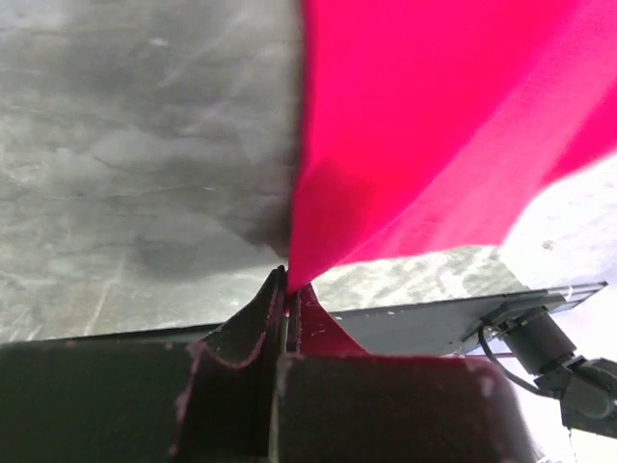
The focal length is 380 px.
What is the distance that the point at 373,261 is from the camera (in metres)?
0.195

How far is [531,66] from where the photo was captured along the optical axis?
0.402 feet

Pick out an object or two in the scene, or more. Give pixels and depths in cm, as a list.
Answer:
- red t-shirt [434,116]: 12.3 cm
- grey marbled worktop [145,145]: 9.3 cm

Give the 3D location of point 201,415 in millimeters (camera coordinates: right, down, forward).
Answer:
(-11, 20, 40)

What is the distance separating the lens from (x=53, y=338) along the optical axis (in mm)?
136

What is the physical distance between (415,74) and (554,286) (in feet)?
1.505

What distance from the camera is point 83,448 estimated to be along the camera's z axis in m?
0.029

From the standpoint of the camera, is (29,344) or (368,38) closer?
(29,344)

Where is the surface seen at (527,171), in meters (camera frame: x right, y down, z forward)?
(0.106, -0.030, 0.180)

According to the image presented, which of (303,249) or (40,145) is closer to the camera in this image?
(40,145)

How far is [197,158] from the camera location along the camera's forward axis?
0.335 ft

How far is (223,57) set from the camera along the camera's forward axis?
8.4cm

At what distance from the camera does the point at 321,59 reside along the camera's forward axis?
0.093 m

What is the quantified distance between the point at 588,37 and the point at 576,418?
0.426m

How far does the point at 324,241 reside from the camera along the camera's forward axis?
0.461ft

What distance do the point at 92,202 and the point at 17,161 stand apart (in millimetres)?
19

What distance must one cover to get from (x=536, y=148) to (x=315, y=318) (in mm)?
138

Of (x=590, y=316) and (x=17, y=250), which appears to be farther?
(x=590, y=316)
